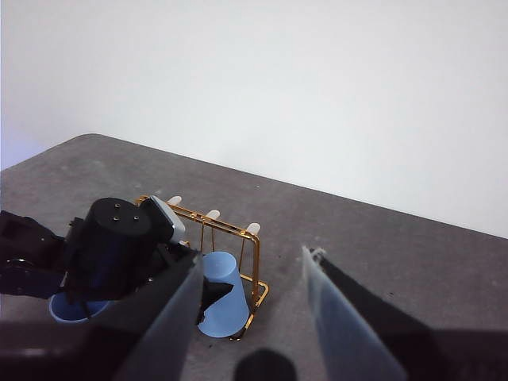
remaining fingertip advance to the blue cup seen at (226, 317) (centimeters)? around 30.6 centimeters
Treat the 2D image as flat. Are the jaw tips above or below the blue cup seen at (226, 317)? above
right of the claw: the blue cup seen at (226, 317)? no
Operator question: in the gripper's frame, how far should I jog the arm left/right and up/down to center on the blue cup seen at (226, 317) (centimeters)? left: 4.8 centimeters, down: 29.2 centimeters
